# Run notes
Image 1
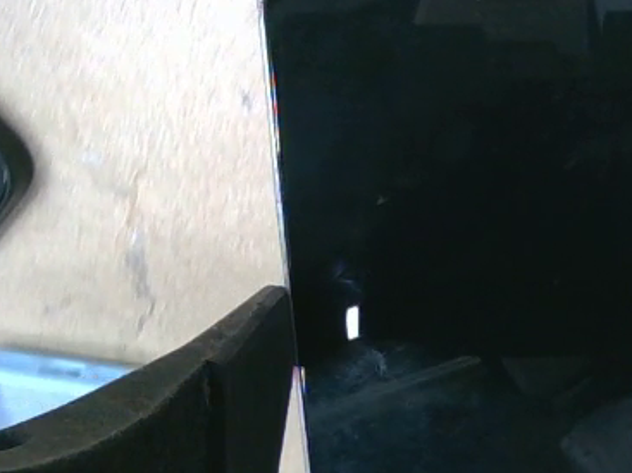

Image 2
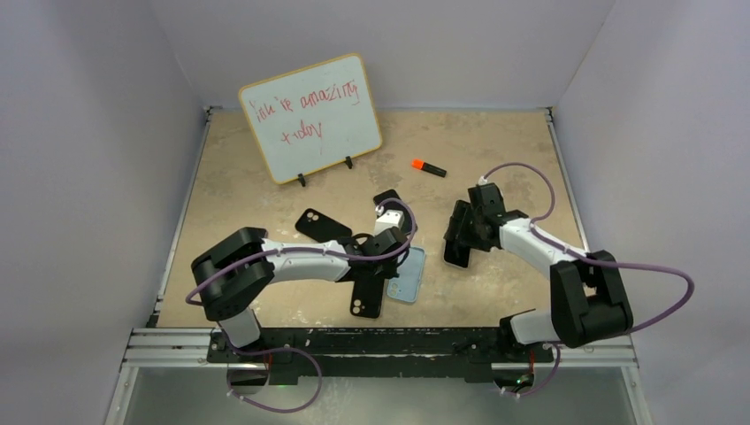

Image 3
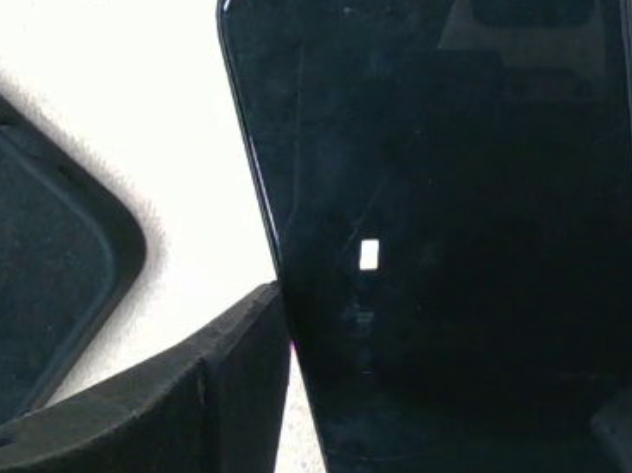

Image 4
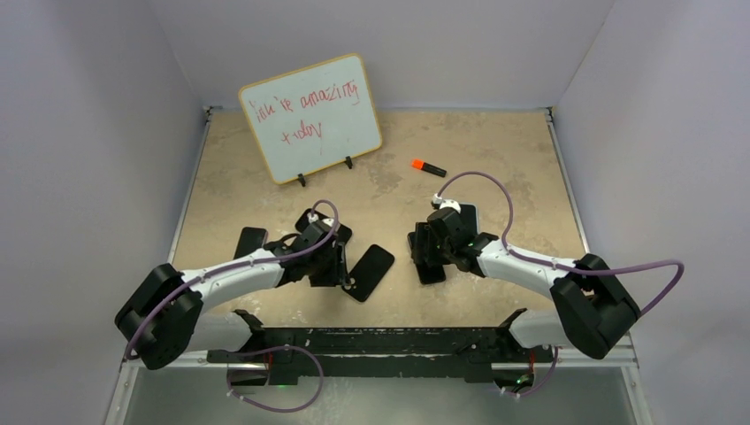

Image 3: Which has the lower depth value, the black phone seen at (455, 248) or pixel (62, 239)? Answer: The black phone seen at (455, 248)
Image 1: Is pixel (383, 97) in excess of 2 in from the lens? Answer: Yep
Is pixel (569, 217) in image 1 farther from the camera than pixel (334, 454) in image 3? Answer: Nope
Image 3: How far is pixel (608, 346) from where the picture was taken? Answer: Approx. 5.3 in
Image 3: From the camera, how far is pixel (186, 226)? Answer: Approx. 7.2 in
